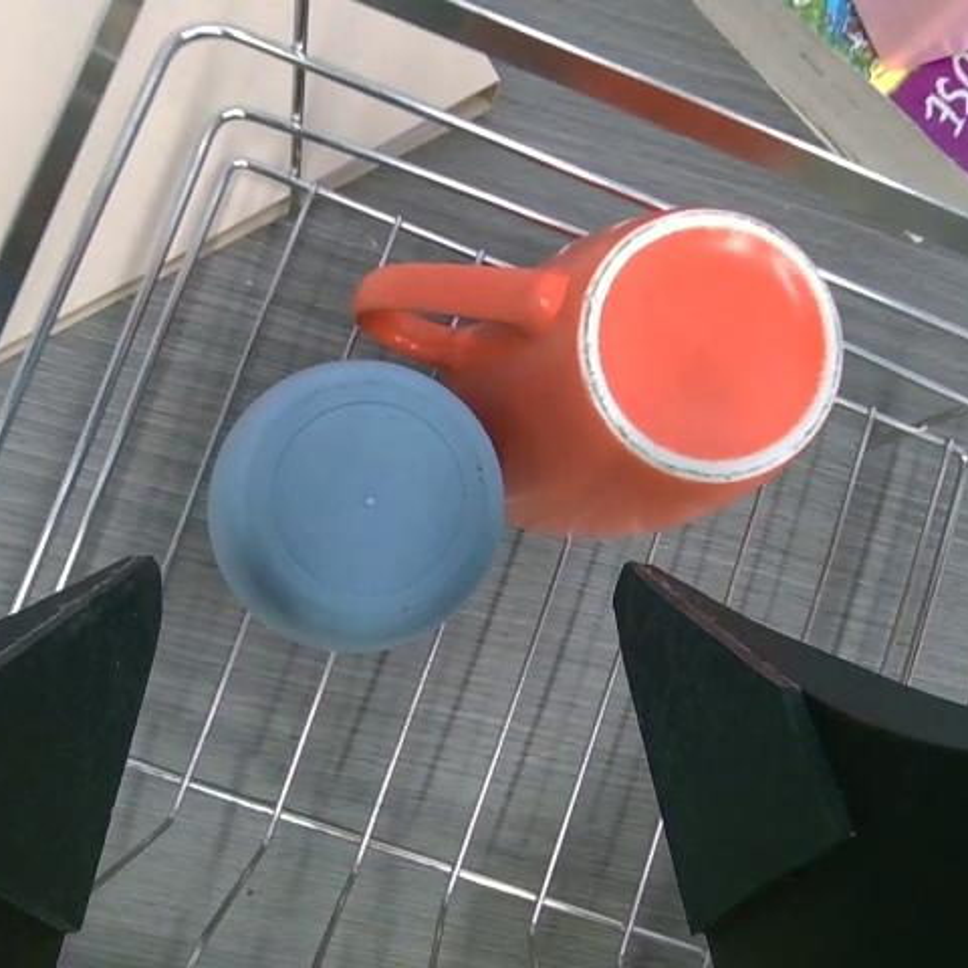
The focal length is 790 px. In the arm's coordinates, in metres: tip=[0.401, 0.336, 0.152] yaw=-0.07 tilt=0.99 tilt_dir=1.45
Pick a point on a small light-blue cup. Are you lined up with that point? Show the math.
Small light-blue cup: pixel (357, 482)
Where the gripper would land if lowered vertically: (383, 578)
Error right in the picture ≈ -0.005 m
Error up in the picture ≈ 0.018 m
Picture right, in the arm's axes = (cos(yaw), sin(yaw)) = (cos(-0.07), sin(-0.07)) = (0.998, -0.070)
Picture up, in the arm's axes = (-sin(yaw), cos(yaw)) = (0.070, 0.998)
Move = error right × picture right + error up × picture up = -0.005 × (0.998, -0.070) + 0.018 × (0.070, 0.998) = (-0.004, 0.018) m
New position = tip + move = (0.401, 0.336) + (-0.004, 0.018) = (0.397, 0.354) m
Distance to move = √((-0.004)² + 0.018²) = 0.018 m
Lined up (within 0.02 m)? 0.018 < 0.02, so yes
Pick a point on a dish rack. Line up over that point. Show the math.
Dish rack: pixel (432, 801)
Where the gripper would land if lowered vertically: (383, 578)
Error right in the picture ≈ 0.026 m
Error up in the picture ≈ -0.079 m
Picture right, in the arm's axes = (cos(yaw), sin(yaw)) = (cos(-0.07), sin(-0.07)) = (0.998, -0.070)
Picture up, in the arm's axes = (-sin(yaw), cos(yaw)) = (0.070, 0.998)
Move = error right × picture right + error up × picture up = 0.026 × (0.998, -0.070) + (-0.079) × (0.070, 0.998) = (0.020, -0.081) m
New position = tip + move = (0.401, 0.336) + (0.020, -0.081) = (0.421, 0.255) m
Distance to move = √(0.020² + (-0.081)²) = 0.083 m
Lined up before the move (within 0.02 m)? 0.083 ≥ 0.02, so no
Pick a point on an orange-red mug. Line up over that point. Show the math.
Orange-red mug: pixel (644, 374)
Where the gripper would land if lowered vertically: (383, 578)
Error right in the picture ≈ 0.052 m
Error up in the picture ≈ 0.041 m
Picture right, in the arm's axes = (cos(yaw), sin(yaw)) = (cos(-0.07), sin(-0.07)) = (0.998, -0.070)
Picture up, in the arm's axes = (-sin(yaw), cos(yaw)) = (0.070, 0.998)
Move = error right × picture right + error up × picture up = 0.052 × (0.998, -0.070) + 0.041 × (0.070, 0.998) = (0.055, 0.037) m
New position = tip + move = (0.401, 0.336) + (0.055, 0.037) = (0.456, 0.373) m
Distance to move = √(0.055² + 0.037²) = 0.066 m
Lined up before the move (within 0.02 m)? 0.066 ≥ 0.02, so no
